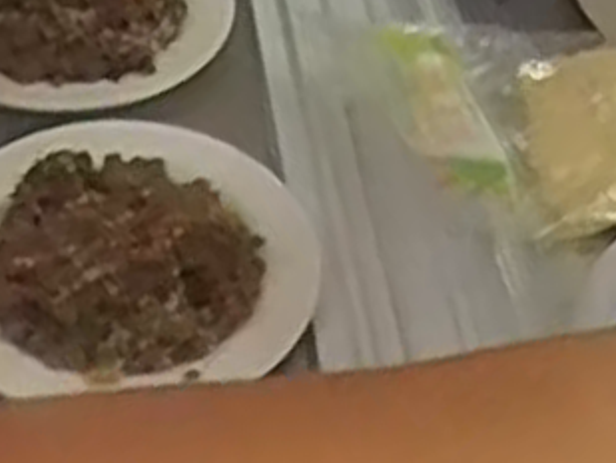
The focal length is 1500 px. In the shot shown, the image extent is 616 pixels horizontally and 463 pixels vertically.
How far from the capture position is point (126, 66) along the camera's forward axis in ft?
2.093

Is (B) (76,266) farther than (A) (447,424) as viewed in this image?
Yes

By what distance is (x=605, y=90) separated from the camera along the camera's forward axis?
63.4 centimetres

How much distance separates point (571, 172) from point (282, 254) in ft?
0.400

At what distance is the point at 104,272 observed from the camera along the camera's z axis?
0.529 m

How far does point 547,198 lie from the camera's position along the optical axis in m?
0.598

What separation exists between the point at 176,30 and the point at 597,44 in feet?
0.594

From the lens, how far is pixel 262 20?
677 millimetres

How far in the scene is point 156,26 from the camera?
0.654m

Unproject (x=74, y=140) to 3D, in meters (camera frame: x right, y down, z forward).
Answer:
(-0.094, -0.037, 0.600)

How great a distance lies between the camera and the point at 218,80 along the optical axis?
650 millimetres

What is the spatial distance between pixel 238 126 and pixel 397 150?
76 millimetres

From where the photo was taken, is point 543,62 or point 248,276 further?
point 543,62

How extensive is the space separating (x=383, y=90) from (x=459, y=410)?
323 mm

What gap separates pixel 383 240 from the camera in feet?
1.891

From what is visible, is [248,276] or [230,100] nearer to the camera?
[248,276]

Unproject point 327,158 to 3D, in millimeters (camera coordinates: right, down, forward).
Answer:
(8, -30, 615)

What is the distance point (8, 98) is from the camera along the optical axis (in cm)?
61.4

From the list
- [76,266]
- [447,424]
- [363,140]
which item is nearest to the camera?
[447,424]

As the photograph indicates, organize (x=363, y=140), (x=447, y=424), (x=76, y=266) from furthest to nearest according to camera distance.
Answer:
(x=363, y=140) → (x=76, y=266) → (x=447, y=424)

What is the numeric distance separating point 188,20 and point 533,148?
0.540ft

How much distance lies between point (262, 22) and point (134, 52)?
2.58 inches

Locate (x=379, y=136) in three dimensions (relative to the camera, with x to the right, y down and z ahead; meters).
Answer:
(0.028, -0.038, 0.603)
